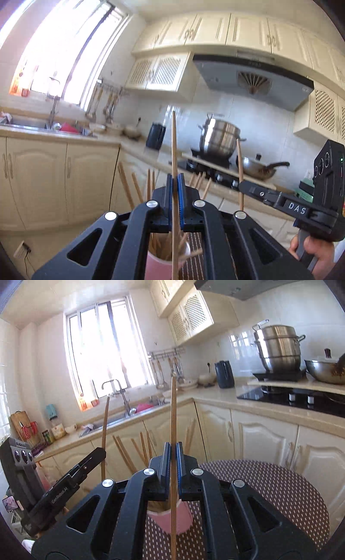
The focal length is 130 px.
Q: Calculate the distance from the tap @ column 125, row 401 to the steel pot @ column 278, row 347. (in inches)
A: 51
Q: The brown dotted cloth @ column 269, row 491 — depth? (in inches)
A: 9
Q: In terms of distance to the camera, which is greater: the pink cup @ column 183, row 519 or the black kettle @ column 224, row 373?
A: black kettle
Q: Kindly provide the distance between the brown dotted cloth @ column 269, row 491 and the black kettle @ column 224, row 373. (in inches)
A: 36
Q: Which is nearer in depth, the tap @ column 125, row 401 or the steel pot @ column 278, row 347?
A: steel pot
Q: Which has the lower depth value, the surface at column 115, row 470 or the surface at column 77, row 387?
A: surface at column 115, row 470
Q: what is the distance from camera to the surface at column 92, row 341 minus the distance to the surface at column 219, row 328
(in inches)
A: 10
